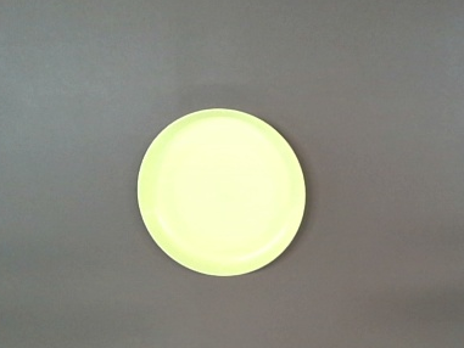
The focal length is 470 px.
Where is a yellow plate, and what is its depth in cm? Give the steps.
Position in the image: (221, 177)
Endpoints: (138, 192), (305, 192)
Span in the image = 305 - 138 = 167 px
True span ≈ 18.4 cm
Distance from the camera = focal length × true span / span in the image = 470 × 18.4 / 167 = 51.8 cm
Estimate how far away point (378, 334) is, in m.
0.568
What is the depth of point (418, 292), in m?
0.557
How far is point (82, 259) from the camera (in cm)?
55.1
